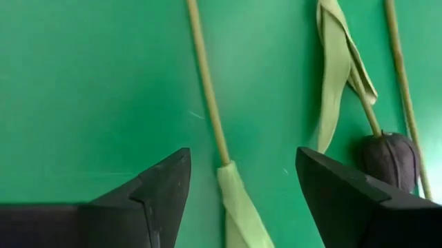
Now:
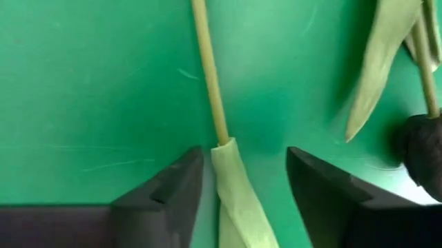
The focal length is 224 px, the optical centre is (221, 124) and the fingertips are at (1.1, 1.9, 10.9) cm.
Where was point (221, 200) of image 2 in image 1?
[226, 210]
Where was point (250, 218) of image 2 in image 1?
[250, 223]
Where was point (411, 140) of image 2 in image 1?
[365, 154]
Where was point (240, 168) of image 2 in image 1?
[240, 185]
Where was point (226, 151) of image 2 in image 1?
[228, 170]
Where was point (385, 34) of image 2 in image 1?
[332, 80]
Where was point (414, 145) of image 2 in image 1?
[368, 157]
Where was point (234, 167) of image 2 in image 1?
[235, 183]
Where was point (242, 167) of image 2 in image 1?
[241, 184]
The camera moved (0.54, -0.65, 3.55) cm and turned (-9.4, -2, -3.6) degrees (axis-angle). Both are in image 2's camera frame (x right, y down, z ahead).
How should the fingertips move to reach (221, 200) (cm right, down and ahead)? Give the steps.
Same point in image 1: (226, 210)
Lens distortion: small
Corrected for the turn = (226, 210) rotated by (9.4, 2, 3.6) degrees = (229, 170)
Shift in y = 170 - 200 = -30 px
Pixels from centre = 170 - 124 = 46 px
Depth = (focal length × move down - pixels from centre × move ahead) / shift = (224 × (-0.65) - 46 × 3.55) / (-30) = (-145.6 - 163.3) / (-30) = -308.9 / (-30) = 10.3 cm
Right of the camera = (x - centre x) × depth / focal length = (221 - 221) × 10.3 / 224 = 0.0 cm
Down from the camera = (y - centre y) × depth / focal length = (200 - 124) × 10.3 / 224 = 3.5 cm
Offset = (right, down, depth) - fingertips = (0.0, 3.5, 10.3) - (1.1, 1.9, 10.9) = (-1.1, 1.6, -0.6) cm
Between the fingers? maybe
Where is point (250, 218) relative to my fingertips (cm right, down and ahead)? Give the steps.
Same point in image 1: (250, 223)
Lens distortion: small
Corrected for the turn = (250, 223) rotated by (9.4, 2, 3.6) degrees = (251, 184)
Shift in y = 184 - 218 = -34 px
Pixels from centre = 184 - 124 = 60 px
Depth = (focal length × move down - pixels from centre × move ahead) / shift = (224 × (-0.65) - 60 × 3.55) / (-34) = (-145.6 - 213) / (-34) = -358.6 / (-34) = 10.5 cm
Right of the camera = (x - centre x) × depth / focal length = (250 - 221) × 10.5 / 224 = 1.4 cm
Down from the camera = (y - centre y) × depth / focal length = (218 - 124) × 10.5 / 224 = 4.4 cm
Offset = (right, down, depth) - fingertips = (1.4, 4.4, 10.5) - (1.1, 1.9, 10.9) = (0.3, 2.5, -0.4) cm
Between the fingers? no
